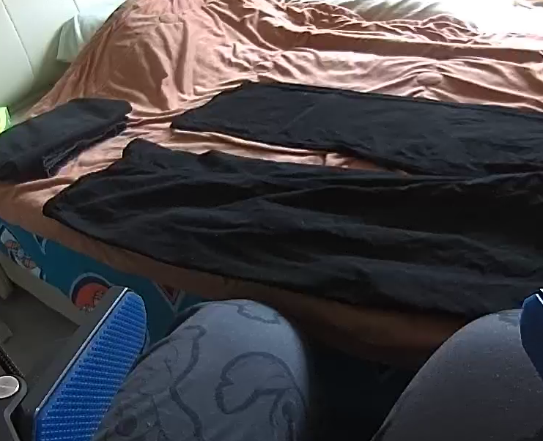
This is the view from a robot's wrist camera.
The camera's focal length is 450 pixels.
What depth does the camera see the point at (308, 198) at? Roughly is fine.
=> 45 centimeters.
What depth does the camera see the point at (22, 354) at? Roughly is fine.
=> 87 centimeters.
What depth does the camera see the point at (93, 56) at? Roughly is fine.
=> 84 centimeters.
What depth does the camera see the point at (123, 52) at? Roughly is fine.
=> 81 centimeters.
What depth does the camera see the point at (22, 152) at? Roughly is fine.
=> 57 centimeters.
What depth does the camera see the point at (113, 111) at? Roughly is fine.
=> 68 centimeters.
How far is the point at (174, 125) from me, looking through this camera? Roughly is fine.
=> 65 centimeters.
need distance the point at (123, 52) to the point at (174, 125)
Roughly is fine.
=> 28 centimeters.
